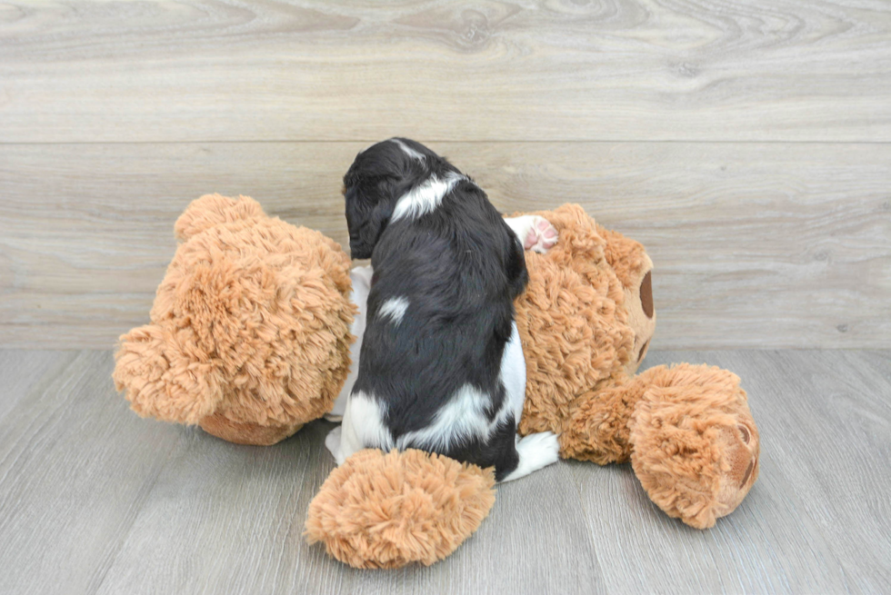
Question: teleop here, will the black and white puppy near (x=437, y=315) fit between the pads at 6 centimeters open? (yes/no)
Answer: no

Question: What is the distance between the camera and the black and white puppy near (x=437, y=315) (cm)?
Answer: Approximately 66.8 centimeters.

